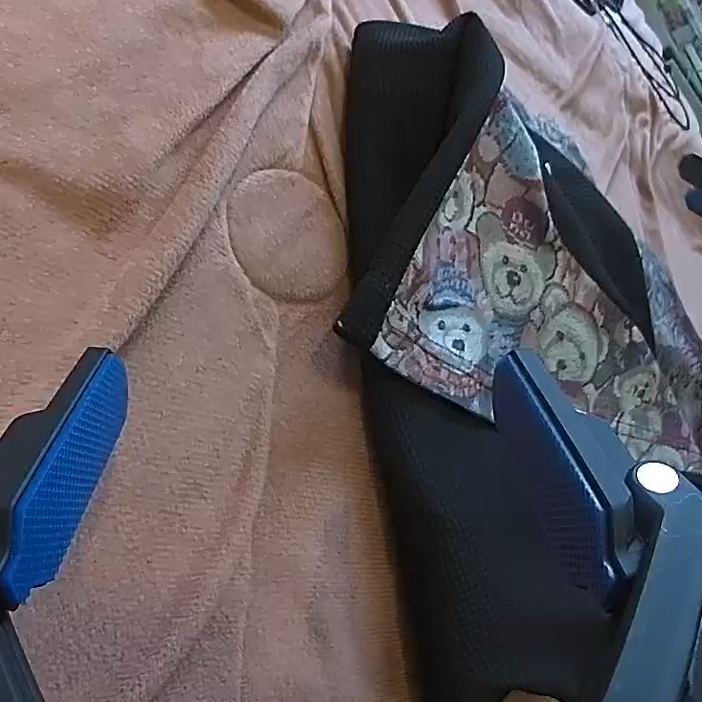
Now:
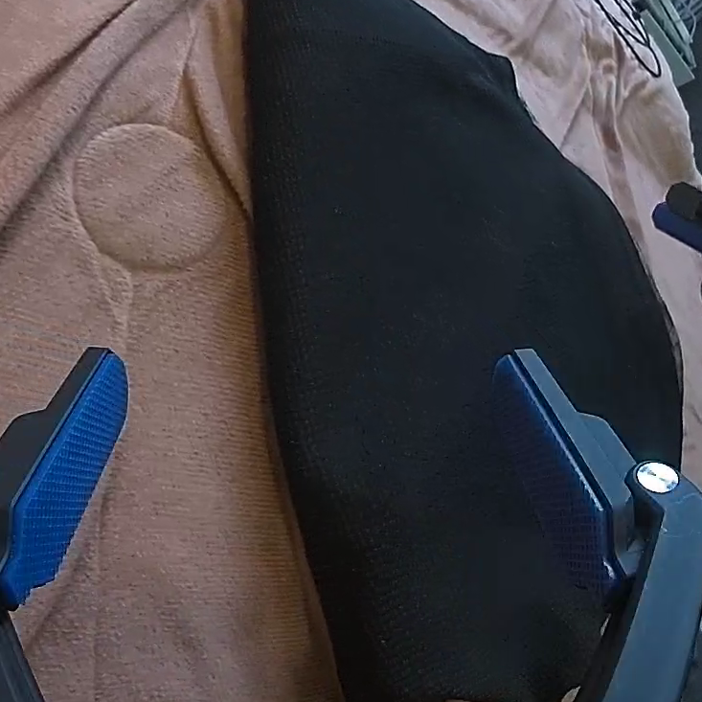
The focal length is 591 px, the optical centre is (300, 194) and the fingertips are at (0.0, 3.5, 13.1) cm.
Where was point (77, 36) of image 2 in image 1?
[225, 85]
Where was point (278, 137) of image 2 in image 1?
[375, 182]
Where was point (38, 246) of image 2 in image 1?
[202, 277]
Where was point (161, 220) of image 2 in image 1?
[300, 257]
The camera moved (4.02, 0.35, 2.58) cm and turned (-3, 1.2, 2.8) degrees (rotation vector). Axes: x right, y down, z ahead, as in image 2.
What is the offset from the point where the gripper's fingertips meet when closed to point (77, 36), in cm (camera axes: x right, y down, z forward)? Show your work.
Same point in image 1: (225, 85)
Lens distortion: too large to triangulate
Estimated depth: about 18.1 cm
Right of the camera: about -7.4 cm
Down from the camera: about -5.2 cm
Offset = (right, down, depth) - fingertips = (-7.4, -5.2, 18.1) - (0.0, 3.5, 13.1) = (-7.4, -8.7, 5.0) cm
Between the fingers? no
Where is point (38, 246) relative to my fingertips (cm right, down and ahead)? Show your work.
Same point in image 1: (202, 277)
Lens distortion: too large to triangulate
Estimated depth: about 15.3 cm
Right of the camera: about -7.3 cm
Down from the camera: about 1.5 cm
Offset = (right, down, depth) - fingertips = (-7.3, 1.5, 15.3) - (0.0, 3.5, 13.1) = (-7.3, -2.0, 2.2) cm
Between the fingers? no
